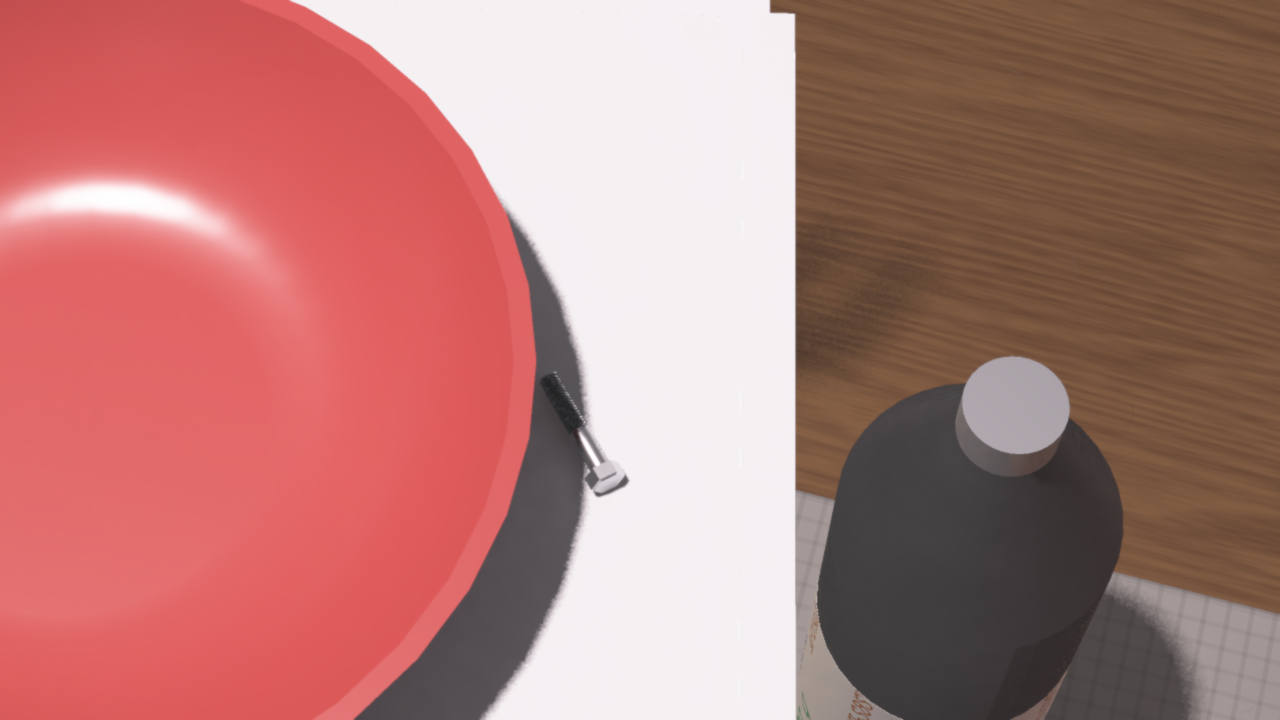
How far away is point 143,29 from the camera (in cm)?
39.3

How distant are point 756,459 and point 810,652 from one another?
0.55m

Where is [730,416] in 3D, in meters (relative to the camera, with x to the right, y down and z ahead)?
(0.013, 0.008, 0.389)

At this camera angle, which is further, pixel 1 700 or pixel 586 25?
pixel 586 25

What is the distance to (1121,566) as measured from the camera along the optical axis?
204.4 centimetres

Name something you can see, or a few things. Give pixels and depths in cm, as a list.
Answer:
- bolt (582,436): 38.3 cm

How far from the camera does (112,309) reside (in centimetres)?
39.0

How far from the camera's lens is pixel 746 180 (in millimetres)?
405

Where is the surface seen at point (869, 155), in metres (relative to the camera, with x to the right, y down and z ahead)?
(0.185, -0.165, 2.196)

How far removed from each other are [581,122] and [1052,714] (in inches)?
26.88

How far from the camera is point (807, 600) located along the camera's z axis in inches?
42.02

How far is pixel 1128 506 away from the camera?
206.5cm

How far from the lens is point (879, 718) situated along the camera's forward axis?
891 millimetres

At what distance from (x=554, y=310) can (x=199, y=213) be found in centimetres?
5.4

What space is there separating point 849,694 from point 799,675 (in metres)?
0.08

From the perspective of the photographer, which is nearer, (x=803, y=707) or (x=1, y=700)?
(x=1, y=700)

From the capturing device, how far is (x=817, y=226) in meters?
2.17

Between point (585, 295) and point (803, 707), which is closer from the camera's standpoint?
point (585, 295)
